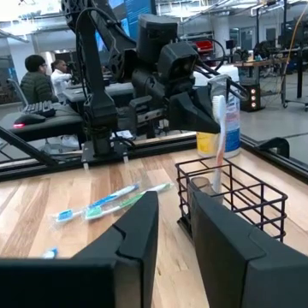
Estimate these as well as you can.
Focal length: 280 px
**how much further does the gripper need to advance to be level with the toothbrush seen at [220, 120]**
I'd say 274mm.

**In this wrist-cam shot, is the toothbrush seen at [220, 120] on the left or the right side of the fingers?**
Right for the toothbrush seen at [220, 120].

